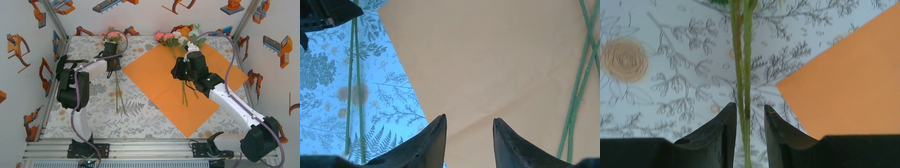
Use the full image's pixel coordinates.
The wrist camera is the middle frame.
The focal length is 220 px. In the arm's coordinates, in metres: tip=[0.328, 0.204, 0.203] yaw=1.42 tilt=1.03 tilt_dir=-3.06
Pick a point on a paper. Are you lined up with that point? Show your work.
Paper: at (505, 43)
Where the gripper would land if it went straight down: (517, 120)
Error right in the picture ≈ -0.015 m
Error up in the picture ≈ 0.117 m
Picture right, in the arm's axes = (cos(yaw), sin(yaw)) = (cos(1.42), sin(1.42)) = (0.150, 0.989)
Picture up, in the arm's axes = (-sin(yaw), cos(yaw)) = (-0.989, 0.150)
Move = error right × picture right + error up × picture up = -0.015 × (0.150, 0.989) + 0.117 × (-0.989, 0.150) = (-0.118, 0.003) m
Goal = tip + move = (0.328, 0.204) + (-0.118, 0.003) = (0.210, 0.207) m
Length of the move = √((-0.118)² + 0.003²) = 0.118 m
Lined up (within 0.02 m)? 0.118 ≥ 0.02, so no
